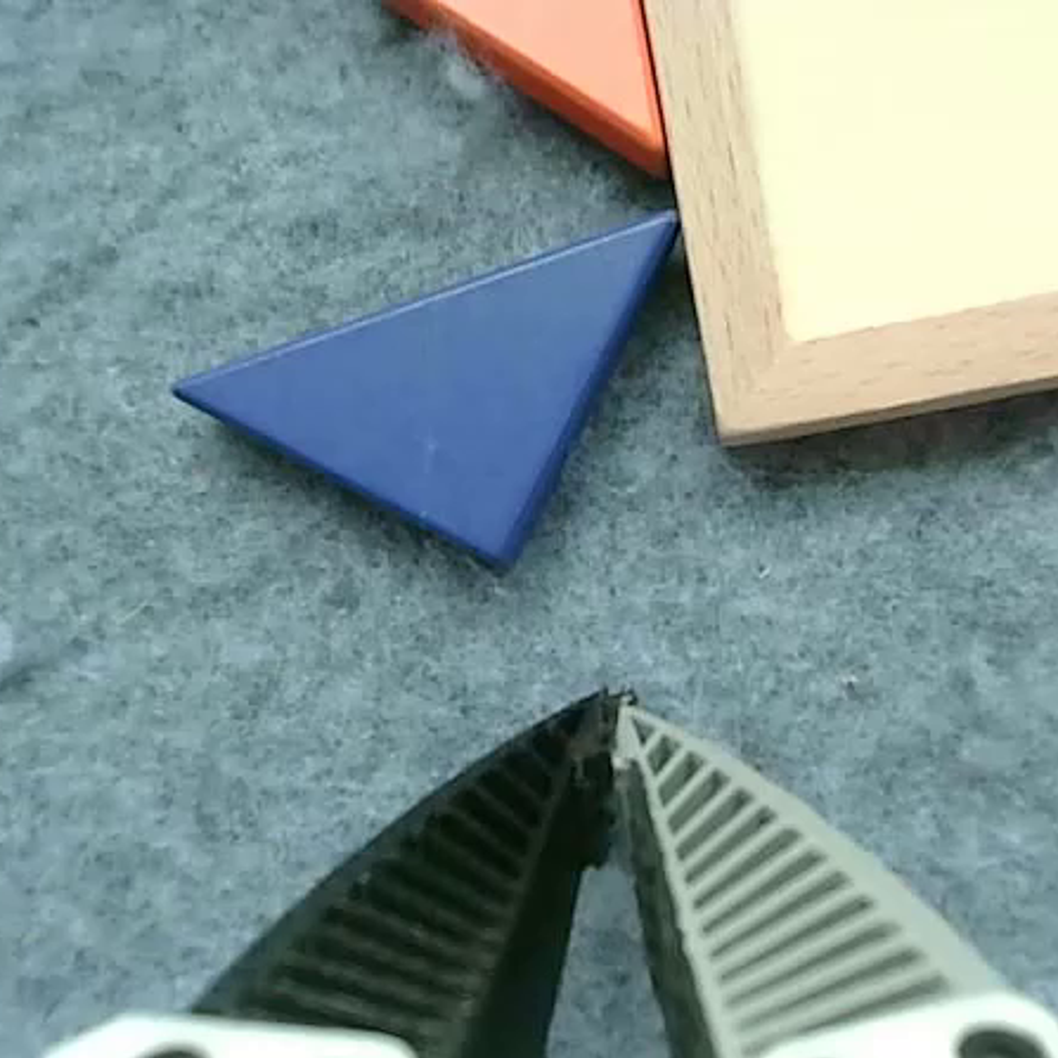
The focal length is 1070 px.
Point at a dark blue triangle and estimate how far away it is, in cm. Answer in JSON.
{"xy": [443, 403], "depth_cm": 12.8}
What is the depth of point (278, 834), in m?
0.137
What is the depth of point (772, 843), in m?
0.098
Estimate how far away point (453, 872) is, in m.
0.098
